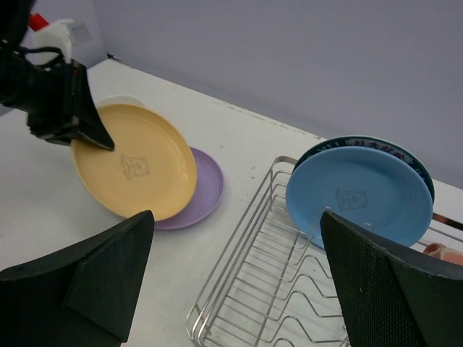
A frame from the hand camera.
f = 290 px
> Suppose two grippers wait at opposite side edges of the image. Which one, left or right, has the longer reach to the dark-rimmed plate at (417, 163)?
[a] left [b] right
a
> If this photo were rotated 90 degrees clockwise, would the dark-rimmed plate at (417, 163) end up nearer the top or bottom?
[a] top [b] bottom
b
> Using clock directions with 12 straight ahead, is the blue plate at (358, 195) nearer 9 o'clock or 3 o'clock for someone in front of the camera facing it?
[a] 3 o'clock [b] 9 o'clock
b
